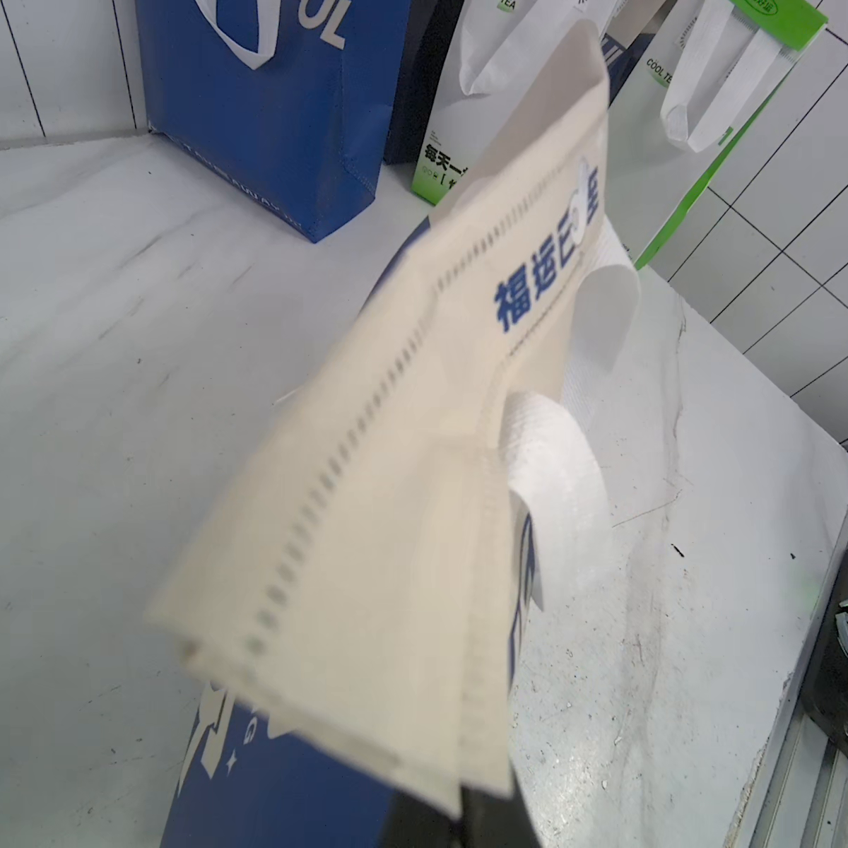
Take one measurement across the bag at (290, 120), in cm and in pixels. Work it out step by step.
Physical size ≈ 21.3 cm
Edge pixels: (149, 120), (389, 120)
Size in the image = 389 - 149 = 240 px
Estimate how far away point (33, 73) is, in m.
0.395
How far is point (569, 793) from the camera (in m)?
0.275
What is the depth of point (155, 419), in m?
0.303
